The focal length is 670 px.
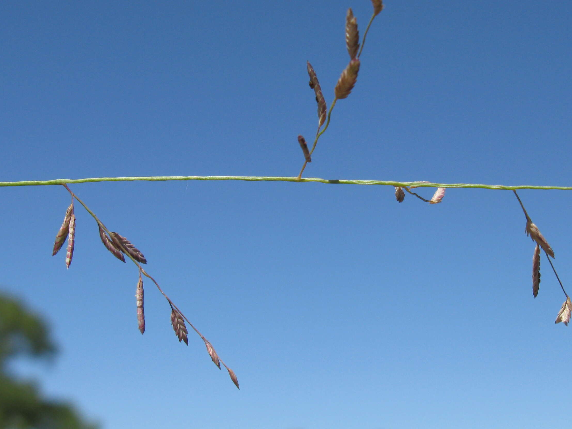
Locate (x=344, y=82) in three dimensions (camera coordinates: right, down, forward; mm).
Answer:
(33, -72, 361)

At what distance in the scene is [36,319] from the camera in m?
21.8

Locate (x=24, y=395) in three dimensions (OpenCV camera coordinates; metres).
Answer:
(-7.26, 5.06, 20.12)

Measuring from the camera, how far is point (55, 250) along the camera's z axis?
0.47 m

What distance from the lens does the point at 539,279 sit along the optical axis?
1.34 ft

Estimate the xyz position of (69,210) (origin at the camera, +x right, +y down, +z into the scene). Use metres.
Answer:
(-0.14, 0.00, 0.47)

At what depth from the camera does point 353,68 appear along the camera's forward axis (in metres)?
0.35

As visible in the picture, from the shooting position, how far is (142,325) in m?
0.47

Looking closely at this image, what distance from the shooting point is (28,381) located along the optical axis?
20.7m

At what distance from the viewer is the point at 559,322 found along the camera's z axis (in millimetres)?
392

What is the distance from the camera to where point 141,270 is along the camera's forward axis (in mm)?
455

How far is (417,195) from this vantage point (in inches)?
15.1
